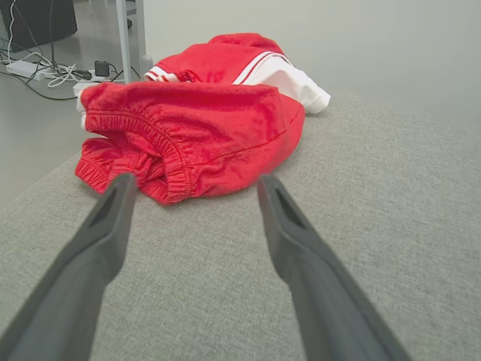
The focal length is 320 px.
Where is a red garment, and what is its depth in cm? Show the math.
Position in the image: (199, 136)
Edge pixels: (189, 197), (190, 84)
Size in the image = √((190 − 189)² + (197 − 84)²) = 113 px
Real size ≈ 9.2 cm
Depth = focal length × real size / size in the image = 320 × 9.2 / 113 = 26.1 cm
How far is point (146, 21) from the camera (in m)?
0.899
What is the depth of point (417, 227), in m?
0.224
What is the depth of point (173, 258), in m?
0.210
